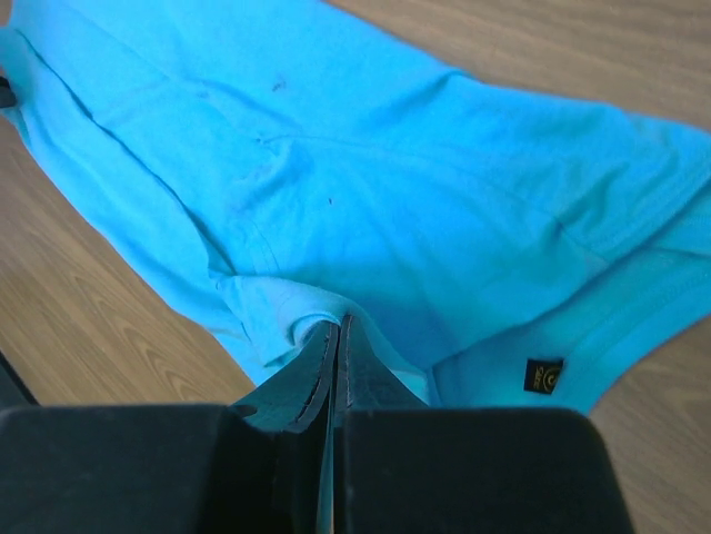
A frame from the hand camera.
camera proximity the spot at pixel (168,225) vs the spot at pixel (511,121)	spot at pixel (511,121)
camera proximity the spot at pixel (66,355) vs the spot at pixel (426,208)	spot at pixel (426,208)
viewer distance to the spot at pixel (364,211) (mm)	260
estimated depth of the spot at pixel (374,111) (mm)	248
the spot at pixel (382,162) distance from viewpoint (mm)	249
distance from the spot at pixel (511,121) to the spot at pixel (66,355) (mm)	491
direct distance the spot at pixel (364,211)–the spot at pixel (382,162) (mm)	30
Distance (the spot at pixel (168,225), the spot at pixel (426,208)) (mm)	223
